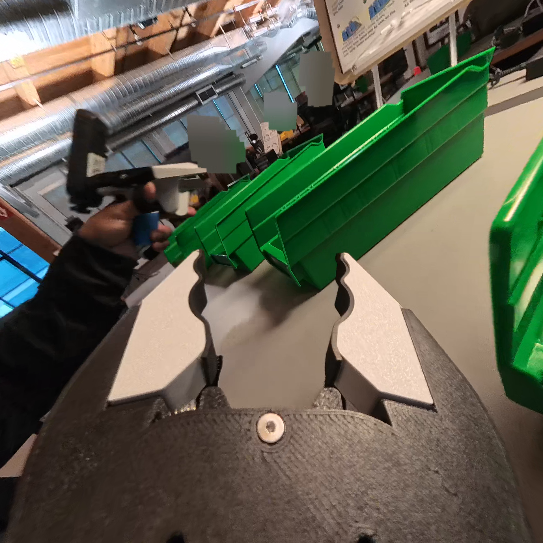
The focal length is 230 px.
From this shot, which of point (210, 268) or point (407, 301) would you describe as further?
point (210, 268)

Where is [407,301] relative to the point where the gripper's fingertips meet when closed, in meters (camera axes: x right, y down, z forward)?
(0.112, 0.039, 0.032)

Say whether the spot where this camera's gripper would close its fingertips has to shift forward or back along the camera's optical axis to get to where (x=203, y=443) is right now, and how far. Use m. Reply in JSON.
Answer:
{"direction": "back", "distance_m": 0.105}

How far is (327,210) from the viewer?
216 millimetres

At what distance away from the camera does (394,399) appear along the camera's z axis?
0.06m

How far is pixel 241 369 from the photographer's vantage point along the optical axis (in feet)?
0.75

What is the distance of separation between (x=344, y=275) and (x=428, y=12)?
0.58m

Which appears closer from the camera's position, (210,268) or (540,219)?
(540,219)

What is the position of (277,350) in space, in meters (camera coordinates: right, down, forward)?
(0.006, 0.077, 0.221)

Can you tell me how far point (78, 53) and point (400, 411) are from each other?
548.6cm

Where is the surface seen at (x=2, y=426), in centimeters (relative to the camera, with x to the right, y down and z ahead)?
(-34.4, 19.8, 29.1)

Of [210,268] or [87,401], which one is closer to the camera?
[87,401]

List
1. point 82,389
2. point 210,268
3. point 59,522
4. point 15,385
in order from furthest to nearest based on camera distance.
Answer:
point 210,268, point 15,385, point 82,389, point 59,522

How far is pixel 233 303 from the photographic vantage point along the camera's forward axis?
0.34m

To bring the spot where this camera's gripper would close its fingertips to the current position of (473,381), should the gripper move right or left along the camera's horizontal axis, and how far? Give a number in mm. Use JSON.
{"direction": "right", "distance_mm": 113}

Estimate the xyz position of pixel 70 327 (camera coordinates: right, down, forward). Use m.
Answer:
(-0.282, 0.079, 0.321)

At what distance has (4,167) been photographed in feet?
11.88

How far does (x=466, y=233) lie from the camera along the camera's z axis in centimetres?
20.4

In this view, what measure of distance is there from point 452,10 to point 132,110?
19.405 feet

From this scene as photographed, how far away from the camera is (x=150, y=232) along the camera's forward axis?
33.7cm

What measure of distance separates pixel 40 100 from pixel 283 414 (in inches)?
234.29

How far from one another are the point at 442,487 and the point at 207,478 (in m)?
0.04

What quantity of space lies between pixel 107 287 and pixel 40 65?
4.94m

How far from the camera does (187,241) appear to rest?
19.40 inches

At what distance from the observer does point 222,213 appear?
0.43 metres

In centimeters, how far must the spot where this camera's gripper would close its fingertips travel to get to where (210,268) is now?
40.2

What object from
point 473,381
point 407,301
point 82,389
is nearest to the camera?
point 82,389
